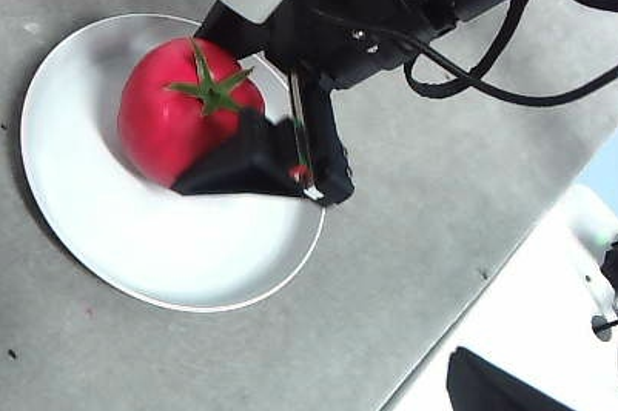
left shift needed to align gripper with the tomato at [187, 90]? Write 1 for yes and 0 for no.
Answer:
1
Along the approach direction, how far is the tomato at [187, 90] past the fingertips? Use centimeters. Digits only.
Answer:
23.3
